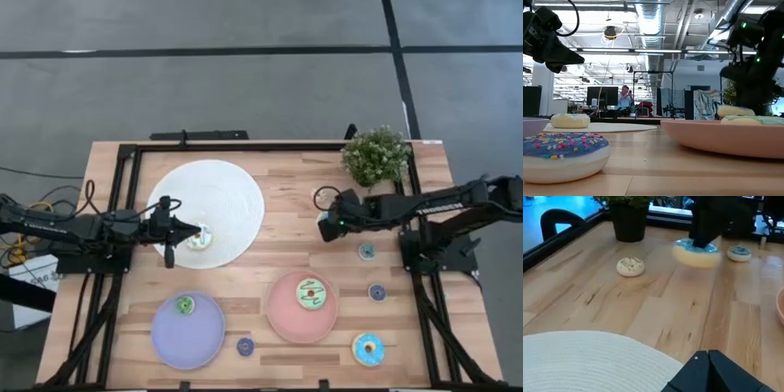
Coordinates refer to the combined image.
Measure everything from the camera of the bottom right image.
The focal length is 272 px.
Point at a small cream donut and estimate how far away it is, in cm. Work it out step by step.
Location: (631, 266)
Opposite edges: (616, 267), (644, 267)
Span in pixels = 644 - 616 = 28 px
True span: about 4.9 cm
Distance = focal length * true span / span in pixels = 272 * 4.9 / 28 = 47.6 cm
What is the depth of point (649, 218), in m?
0.692
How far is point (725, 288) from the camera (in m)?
0.465
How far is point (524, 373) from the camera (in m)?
0.282
